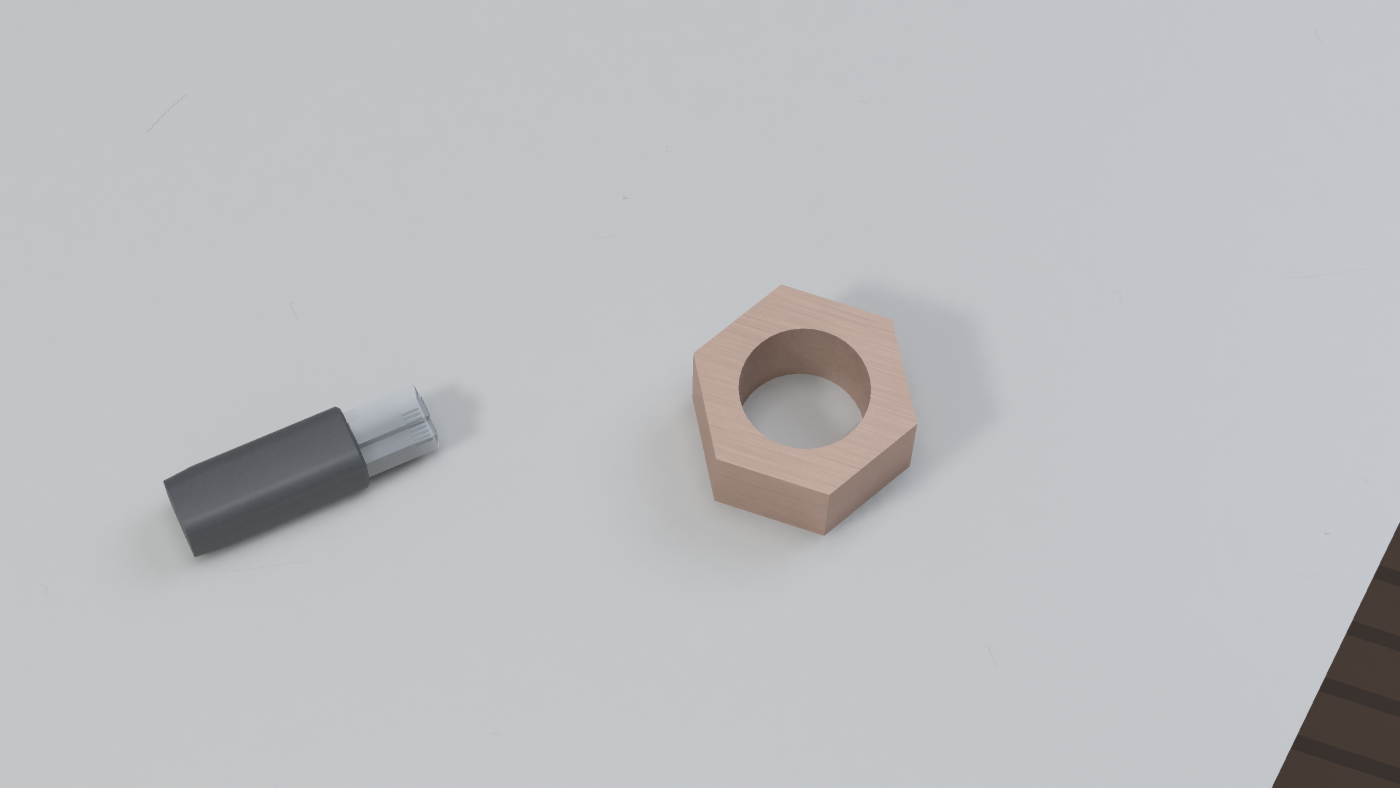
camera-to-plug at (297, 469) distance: 64.4 centimeters.
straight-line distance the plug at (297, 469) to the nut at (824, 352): 10.3 centimeters.
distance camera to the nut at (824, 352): 65.8 centimeters.
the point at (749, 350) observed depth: 64.8 centimeters.
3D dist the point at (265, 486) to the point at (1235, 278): 19.5 centimeters.
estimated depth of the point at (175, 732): 63.7 centimeters.
